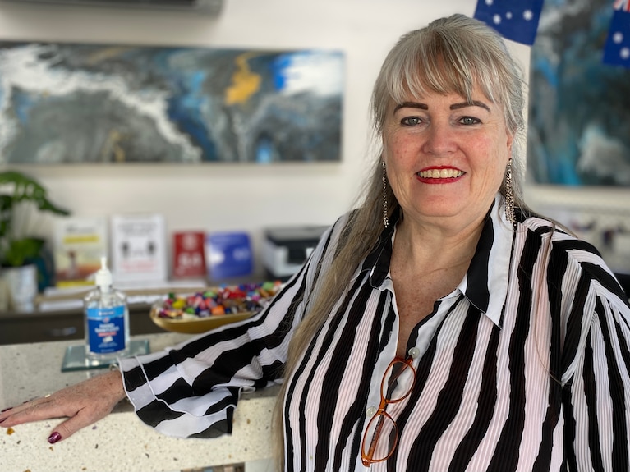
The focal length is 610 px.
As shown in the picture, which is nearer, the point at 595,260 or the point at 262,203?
the point at 595,260

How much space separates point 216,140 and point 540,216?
236cm

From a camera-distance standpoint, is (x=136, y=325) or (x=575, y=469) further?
(x=136, y=325)

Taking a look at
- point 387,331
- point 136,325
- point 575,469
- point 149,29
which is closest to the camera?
point 575,469

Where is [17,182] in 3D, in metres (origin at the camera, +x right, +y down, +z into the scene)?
(-1.41, -0.25, 2.93)

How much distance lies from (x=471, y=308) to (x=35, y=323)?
7.95 feet

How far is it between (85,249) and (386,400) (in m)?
2.54

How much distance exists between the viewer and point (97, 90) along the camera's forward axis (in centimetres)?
314

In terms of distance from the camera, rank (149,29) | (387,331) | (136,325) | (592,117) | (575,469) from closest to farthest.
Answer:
(575,469) → (387,331) → (136,325) → (149,29) → (592,117)

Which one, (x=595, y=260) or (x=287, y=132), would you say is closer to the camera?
(x=595, y=260)

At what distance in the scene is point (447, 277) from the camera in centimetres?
119

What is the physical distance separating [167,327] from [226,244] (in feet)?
6.25

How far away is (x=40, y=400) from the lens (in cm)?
115

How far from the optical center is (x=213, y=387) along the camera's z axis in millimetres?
1228

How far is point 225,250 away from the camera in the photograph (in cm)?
337

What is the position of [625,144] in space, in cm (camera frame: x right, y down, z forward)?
(209, -62, 406)

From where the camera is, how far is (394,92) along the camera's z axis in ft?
3.69

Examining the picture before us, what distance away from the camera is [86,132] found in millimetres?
3154

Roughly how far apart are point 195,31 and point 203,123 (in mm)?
483

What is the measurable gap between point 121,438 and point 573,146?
3.89 m

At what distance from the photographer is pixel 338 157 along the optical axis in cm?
345

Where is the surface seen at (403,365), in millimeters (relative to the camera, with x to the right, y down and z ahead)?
(155, 227, 1066)

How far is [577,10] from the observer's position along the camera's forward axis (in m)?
4.14
